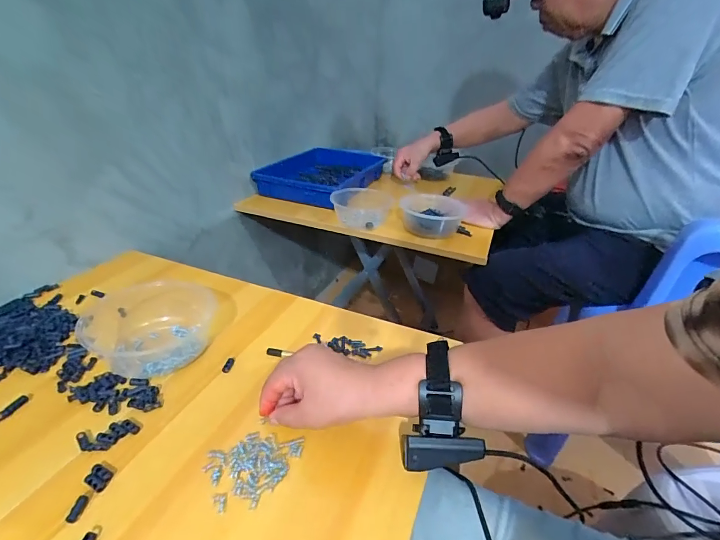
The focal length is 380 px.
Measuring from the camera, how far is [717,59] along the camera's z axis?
559mm

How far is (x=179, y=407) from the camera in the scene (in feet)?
1.289

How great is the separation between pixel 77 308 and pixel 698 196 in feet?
3.218

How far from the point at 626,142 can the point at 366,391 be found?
0.634 meters

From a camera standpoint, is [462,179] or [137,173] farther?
[462,179]

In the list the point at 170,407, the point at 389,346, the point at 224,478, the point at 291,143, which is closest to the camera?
the point at 224,478

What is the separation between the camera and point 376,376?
0.341 m

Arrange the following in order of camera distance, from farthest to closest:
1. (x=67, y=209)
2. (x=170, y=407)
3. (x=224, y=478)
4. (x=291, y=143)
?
(x=291, y=143)
(x=67, y=209)
(x=170, y=407)
(x=224, y=478)

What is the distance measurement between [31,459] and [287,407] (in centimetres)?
22.1

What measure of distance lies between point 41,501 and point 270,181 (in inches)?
27.72

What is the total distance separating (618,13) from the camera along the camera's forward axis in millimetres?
629

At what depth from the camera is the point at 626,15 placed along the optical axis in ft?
1.983

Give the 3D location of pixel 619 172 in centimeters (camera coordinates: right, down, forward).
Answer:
(49.9, -18.8, 73.9)

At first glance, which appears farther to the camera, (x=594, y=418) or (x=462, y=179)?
(x=462, y=179)

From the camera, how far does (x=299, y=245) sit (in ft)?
3.957

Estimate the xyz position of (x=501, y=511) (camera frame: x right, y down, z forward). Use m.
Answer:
(0.141, 0.240, 0.382)

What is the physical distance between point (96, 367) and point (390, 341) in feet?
1.116

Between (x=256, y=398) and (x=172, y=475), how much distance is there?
4.02 inches

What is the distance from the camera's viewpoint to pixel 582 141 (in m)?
0.666

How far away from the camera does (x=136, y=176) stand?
0.618m

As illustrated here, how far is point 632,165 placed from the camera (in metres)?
0.658

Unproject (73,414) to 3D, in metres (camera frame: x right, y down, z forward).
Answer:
(-0.280, 0.141, 0.375)

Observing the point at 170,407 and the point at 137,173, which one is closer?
the point at 170,407
